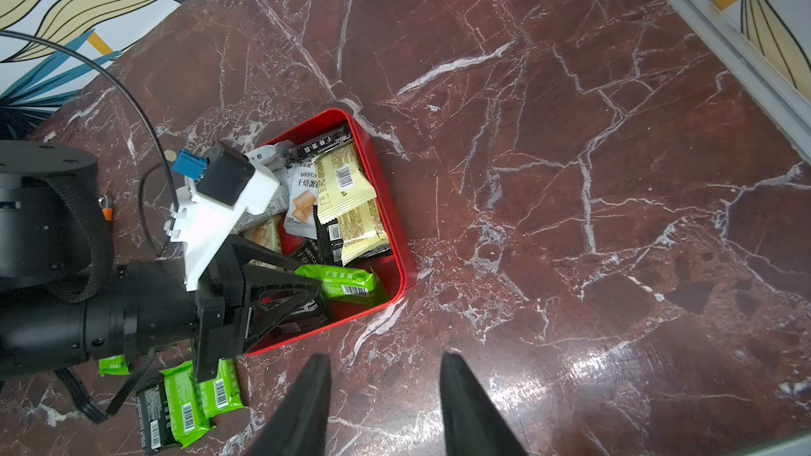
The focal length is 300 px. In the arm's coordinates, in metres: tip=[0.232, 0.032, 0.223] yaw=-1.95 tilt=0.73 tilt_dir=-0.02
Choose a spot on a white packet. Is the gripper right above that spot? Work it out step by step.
White packet: pixel (299, 225)
Where the gripper would land: (450, 298)
Offset right in the image ≈ -0.152 m
Offset up in the image ≈ 0.069 m
Image right, in the arm's axes = (cos(yaw), sin(yaw)) = (cos(-1.95), sin(-1.95)) = (-0.370, -0.929)
Image up, in the arm's axes = (-sin(yaw), cos(yaw)) = (0.929, -0.370)
Move = offset right * image right + offset up * image up = -0.152 * (-0.370, -0.929) + 0.069 * (0.929, -0.370) = (0.120, 0.116) m
Target = tip + move = (0.232, 0.032) + (0.120, 0.116) = (0.352, 0.148) m
Distance to move = sqrt(0.120^2 + 0.116^2) = 0.167 m
Lined up (within 0.02 m)? 0.167 >= 0.02, so no
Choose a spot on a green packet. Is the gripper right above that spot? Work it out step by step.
Green packet: pixel (190, 423)
Where the gripper would land: (450, 298)
Offset right in the image ≈ -0.299 m
Offset up in the image ≈ -0.138 m
Image right, in the arm's axes = (cos(yaw), sin(yaw)) = (cos(-1.95), sin(-1.95)) = (-0.370, -0.929)
Image up, in the arm's axes = (-sin(yaw), cos(yaw)) = (0.929, -0.370)
Move = offset right * image right + offset up * image up = -0.299 * (-0.370, -0.929) + (-0.138) * (0.929, -0.370) = (-0.018, 0.329) m
Target = tip + move = (0.232, 0.032) + (-0.018, 0.329) = (0.214, 0.361) m
Distance to move = sqrt((-0.018)^2 + 0.329^2) = 0.329 m
Lined up (within 0.02 m)? 0.329 >= 0.02, so no
